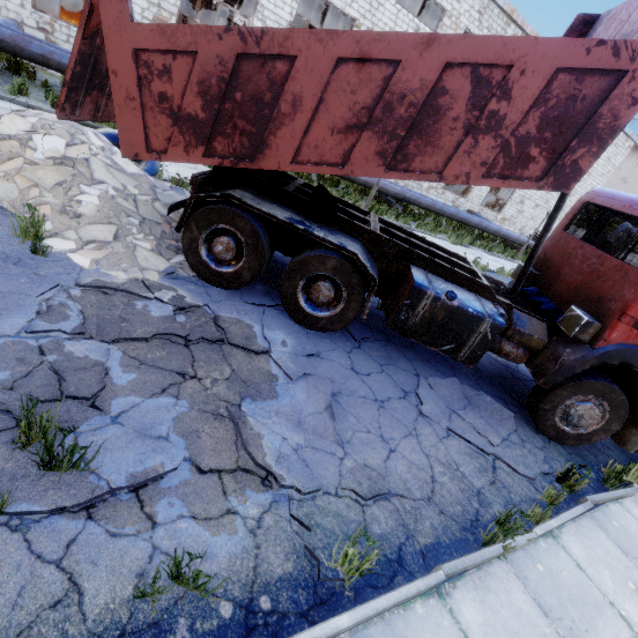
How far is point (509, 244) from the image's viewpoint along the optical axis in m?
26.4

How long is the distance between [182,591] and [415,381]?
4238 millimetres

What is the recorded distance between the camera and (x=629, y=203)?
565 cm

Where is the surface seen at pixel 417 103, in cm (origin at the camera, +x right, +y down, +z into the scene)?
(109, -239, 402)

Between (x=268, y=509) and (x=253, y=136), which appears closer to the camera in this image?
(x=268, y=509)

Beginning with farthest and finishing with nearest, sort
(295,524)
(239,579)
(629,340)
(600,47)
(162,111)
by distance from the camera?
(629,340)
(162,111)
(600,47)
(295,524)
(239,579)

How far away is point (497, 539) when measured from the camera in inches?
147

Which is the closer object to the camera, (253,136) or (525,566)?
(525,566)

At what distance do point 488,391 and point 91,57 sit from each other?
25.4 ft

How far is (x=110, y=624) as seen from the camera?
85.5 inches

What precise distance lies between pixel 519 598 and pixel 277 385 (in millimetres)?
2983

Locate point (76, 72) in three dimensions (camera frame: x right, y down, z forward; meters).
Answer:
(-3.01, -3.06, 4.42)

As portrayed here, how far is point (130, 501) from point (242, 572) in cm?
96

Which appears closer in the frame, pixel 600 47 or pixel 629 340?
pixel 600 47

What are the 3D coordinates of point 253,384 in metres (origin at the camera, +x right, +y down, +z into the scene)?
(-0.74, 0.73, 4.17)

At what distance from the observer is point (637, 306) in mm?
4836

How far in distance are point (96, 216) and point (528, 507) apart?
6900mm

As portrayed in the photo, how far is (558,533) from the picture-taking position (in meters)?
4.40

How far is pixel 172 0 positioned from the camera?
1365cm

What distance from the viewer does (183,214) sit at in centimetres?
509

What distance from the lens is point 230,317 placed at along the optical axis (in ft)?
16.8

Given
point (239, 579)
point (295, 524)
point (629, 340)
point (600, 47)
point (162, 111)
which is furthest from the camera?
point (629, 340)

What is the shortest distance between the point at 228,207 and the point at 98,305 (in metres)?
2.05
